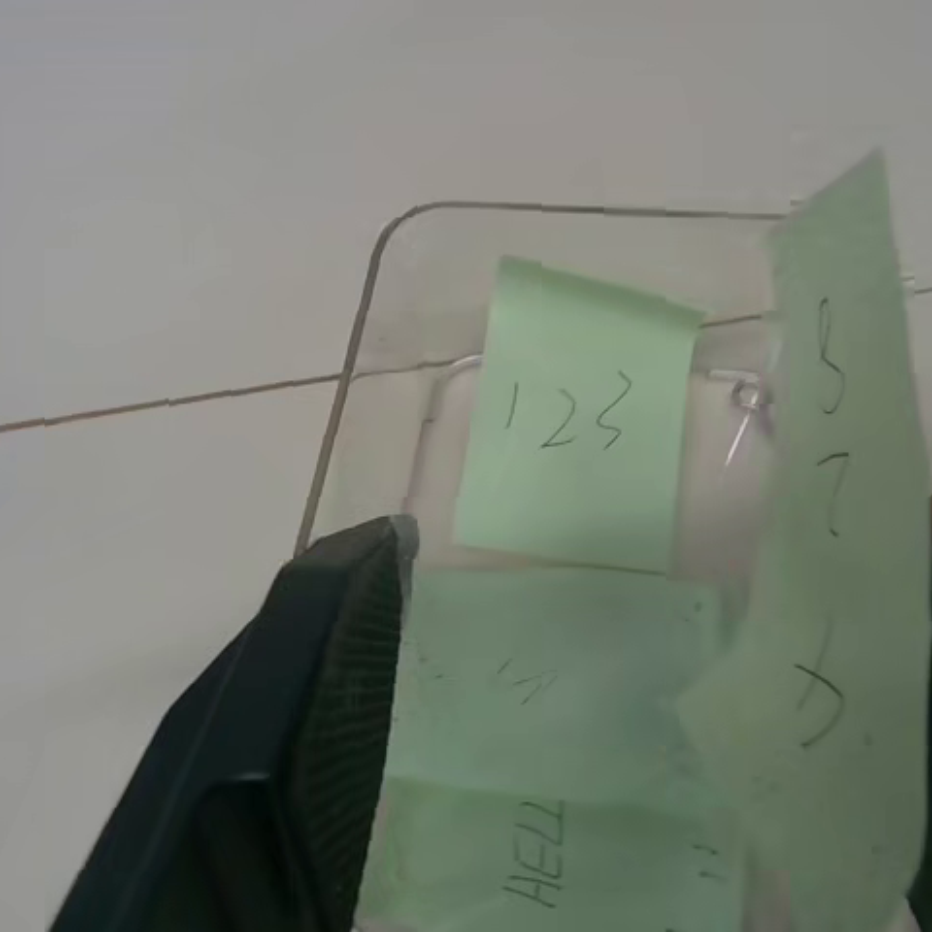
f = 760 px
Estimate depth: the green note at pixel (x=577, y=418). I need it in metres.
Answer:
0.211 meters
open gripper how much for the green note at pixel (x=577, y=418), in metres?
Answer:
0.057 meters
